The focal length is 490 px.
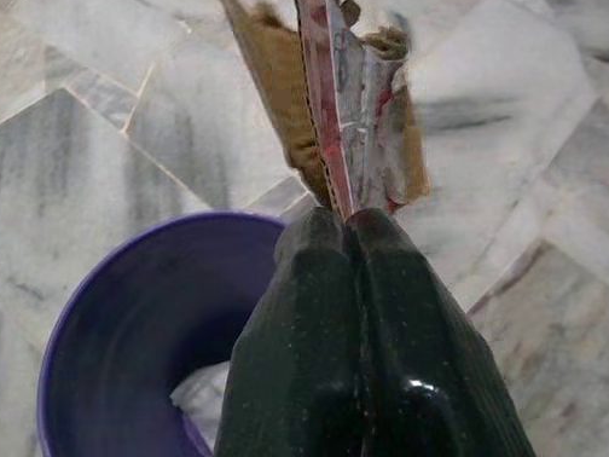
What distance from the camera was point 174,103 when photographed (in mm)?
919

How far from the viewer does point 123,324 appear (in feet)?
1.612

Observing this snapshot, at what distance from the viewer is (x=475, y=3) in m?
1.067

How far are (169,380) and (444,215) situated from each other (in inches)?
20.06

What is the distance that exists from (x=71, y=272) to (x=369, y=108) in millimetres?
754

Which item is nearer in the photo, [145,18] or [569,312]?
[569,312]

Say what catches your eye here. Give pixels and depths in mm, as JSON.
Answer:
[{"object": "torn cardboard scrap", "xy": [329, 97], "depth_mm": 119}]

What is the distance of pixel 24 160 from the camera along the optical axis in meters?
0.859

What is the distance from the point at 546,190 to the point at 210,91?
65.5cm

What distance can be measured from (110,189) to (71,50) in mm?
343

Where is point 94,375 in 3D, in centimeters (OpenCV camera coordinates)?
(-19.2, 13.4, 45.5)

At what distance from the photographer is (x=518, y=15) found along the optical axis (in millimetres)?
1057

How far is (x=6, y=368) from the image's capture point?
0.720m

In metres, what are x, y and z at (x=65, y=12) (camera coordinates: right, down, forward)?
(-0.503, -0.455, 1.004)

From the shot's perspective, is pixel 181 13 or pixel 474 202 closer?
pixel 474 202

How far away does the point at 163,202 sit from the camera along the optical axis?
833mm

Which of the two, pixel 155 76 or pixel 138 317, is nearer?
pixel 138 317

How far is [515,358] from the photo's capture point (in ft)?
2.451
